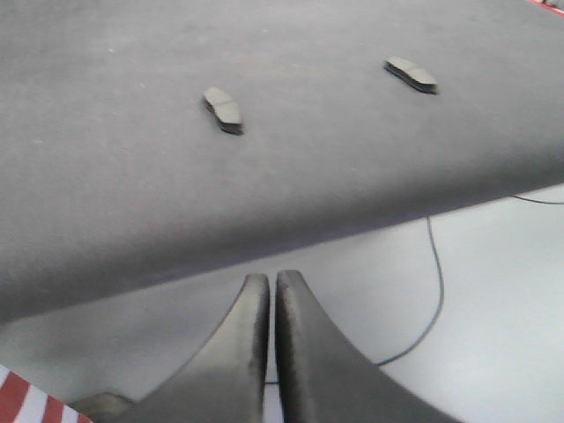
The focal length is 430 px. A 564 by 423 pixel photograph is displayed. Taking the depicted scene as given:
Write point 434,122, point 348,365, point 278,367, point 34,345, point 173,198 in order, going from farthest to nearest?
point 34,345 > point 434,122 > point 173,198 > point 278,367 > point 348,365

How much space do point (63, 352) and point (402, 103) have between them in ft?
3.580

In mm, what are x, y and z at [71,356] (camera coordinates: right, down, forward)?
(-535, 437, 1178)

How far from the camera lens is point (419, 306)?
1.349m

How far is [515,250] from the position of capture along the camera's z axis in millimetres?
1519

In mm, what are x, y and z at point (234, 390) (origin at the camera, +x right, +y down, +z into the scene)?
(-6, 30, 67)

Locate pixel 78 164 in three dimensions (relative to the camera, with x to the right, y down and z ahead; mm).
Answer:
(-228, -34, 518)

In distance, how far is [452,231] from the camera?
1583 mm

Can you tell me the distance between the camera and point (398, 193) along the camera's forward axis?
51.6 cm

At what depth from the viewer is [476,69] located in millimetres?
714

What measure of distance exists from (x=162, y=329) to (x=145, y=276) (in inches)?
34.14

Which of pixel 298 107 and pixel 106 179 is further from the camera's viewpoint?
pixel 298 107

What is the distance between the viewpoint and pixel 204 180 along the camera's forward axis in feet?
1.654

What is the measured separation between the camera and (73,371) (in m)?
1.149

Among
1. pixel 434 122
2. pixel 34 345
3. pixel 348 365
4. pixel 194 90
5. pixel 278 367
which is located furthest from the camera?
pixel 34 345

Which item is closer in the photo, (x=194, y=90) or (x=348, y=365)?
(x=348, y=365)

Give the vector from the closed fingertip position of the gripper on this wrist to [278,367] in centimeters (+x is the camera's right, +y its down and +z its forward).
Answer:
(0.2, 2.2, 1.0)

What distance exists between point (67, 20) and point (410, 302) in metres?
1.178

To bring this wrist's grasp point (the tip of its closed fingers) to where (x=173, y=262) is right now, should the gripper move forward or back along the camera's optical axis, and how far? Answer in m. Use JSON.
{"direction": "forward", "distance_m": 0.329}

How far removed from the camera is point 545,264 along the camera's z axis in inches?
57.95

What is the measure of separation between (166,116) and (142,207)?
17.3 cm

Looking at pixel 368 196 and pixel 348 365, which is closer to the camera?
pixel 348 365

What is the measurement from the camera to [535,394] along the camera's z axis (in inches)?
45.34

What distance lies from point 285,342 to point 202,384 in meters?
0.033

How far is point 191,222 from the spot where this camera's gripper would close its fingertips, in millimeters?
354

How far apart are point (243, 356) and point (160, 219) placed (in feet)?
1.316

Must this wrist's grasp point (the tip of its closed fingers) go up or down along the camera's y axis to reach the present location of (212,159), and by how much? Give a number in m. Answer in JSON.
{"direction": "up", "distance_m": 0.072}
